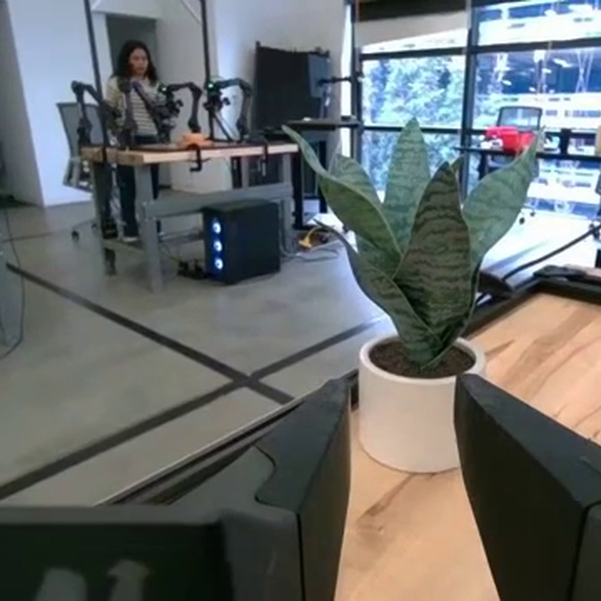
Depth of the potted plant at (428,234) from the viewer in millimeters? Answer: 323 millimetres
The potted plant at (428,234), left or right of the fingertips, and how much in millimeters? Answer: 36 millimetres to the right
